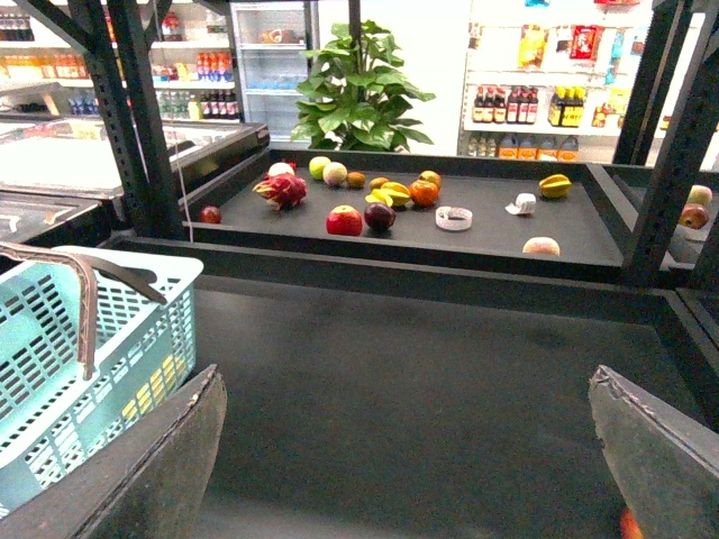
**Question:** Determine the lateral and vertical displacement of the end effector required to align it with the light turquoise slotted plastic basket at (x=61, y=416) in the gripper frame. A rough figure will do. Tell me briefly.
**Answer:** Shift 29 centimeters left and 25 centimeters down.

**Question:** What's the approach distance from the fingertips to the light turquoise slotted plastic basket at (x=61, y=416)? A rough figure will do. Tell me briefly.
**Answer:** Around 22 centimeters forward.

